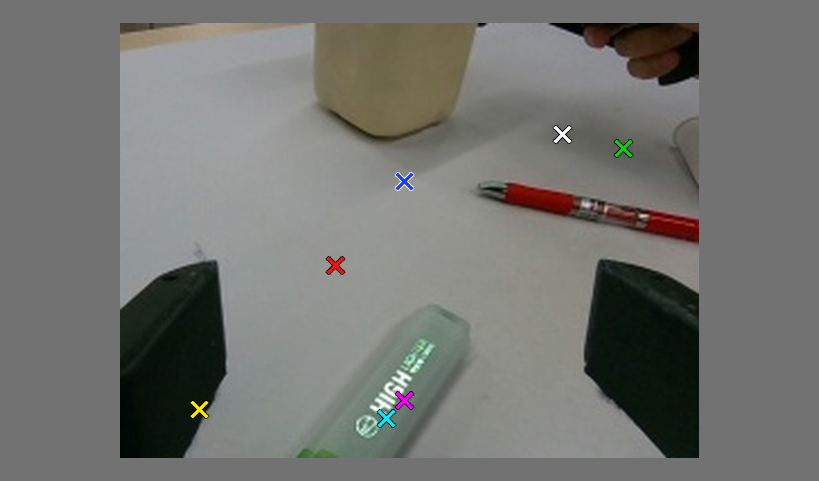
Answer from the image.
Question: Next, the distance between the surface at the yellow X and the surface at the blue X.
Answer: About 9.1 inches, straight-line.

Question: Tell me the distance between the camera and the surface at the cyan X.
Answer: The depth is 6.6 inches.

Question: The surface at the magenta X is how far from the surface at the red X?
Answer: The distance is about 3.3 inches.

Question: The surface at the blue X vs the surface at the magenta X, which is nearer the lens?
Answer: The closer one is the surface at the magenta X.

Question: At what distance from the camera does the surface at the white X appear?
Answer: Approximately 15.2 inches.

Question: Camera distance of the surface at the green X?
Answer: 15.1 inches.

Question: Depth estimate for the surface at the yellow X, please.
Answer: Depth: 3.1 inches.

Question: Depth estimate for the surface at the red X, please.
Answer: Close to 9.2 inches.

